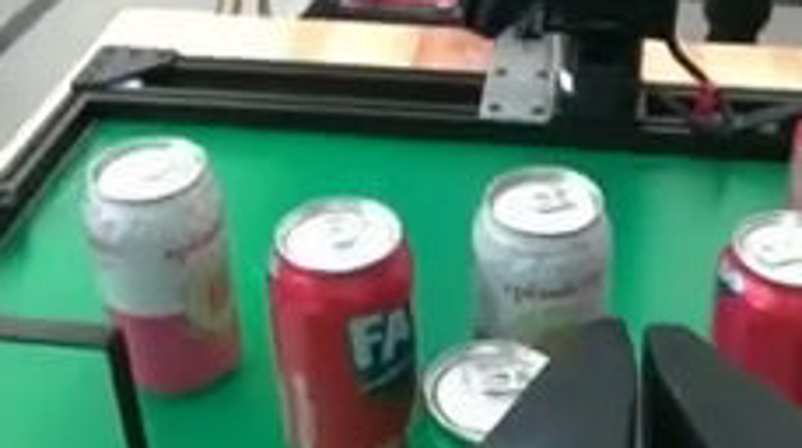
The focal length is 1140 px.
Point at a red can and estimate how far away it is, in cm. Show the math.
Position in the image: (348, 358)
Endpoints: (276, 338), (416, 331)
Size in the image = sqrt((416 - 276)^2 + (338 - 331)^2) = 140 px
True size ≈ 6.2 cm
Depth = focal length * true size / size in the image = 1140 * 6.2 / 140 = 50.5 cm
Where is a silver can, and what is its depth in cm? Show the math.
Position in the image: (541, 218)
Endpoints: (474, 259), (611, 259)
Size in the image = 611 - 474 = 137 px
True size ≈ 6.3 cm
Depth = focal length * true size / size in the image = 1140 * 6.3 / 137 = 52.4 cm
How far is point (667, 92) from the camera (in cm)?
83.1
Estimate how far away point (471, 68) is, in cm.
86.8
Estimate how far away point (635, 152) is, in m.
0.787
